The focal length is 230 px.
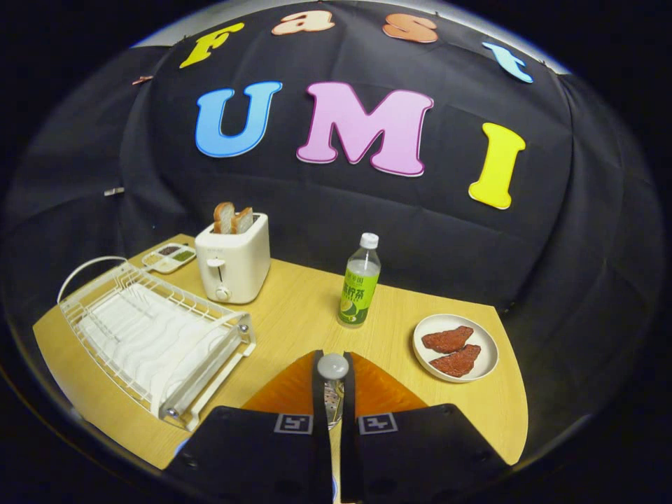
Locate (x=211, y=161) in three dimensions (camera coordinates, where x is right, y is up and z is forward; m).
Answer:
(-0.409, 0.348, 0.620)

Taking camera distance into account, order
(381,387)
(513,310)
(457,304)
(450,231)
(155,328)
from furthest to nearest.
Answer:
(513,310) > (450,231) > (457,304) > (155,328) > (381,387)

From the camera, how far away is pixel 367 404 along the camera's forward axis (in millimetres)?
77

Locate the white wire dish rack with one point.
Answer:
(155,343)

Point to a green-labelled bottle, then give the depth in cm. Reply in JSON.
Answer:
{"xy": [360, 287], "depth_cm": 39.1}

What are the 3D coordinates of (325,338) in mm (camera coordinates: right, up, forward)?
(-19, -186, 403)

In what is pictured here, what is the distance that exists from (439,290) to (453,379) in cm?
45.4

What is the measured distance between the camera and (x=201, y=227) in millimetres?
744

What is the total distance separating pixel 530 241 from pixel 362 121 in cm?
70.0

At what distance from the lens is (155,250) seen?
1.944 feet

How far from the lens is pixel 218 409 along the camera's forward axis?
59 mm

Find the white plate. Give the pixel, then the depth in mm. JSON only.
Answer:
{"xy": [490, 350], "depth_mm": 358}

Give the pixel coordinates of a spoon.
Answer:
(332,402)

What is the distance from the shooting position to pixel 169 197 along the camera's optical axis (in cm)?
71.2

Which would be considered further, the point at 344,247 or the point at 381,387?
the point at 344,247

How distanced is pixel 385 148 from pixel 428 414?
2.052 feet

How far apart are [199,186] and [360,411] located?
0.838 metres

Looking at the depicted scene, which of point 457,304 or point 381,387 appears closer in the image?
point 381,387

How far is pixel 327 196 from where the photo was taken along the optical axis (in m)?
0.627

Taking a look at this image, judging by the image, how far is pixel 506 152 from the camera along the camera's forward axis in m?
0.476

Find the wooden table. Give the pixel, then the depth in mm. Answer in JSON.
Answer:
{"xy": [296, 316], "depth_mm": 456}

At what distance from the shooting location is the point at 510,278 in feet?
2.132
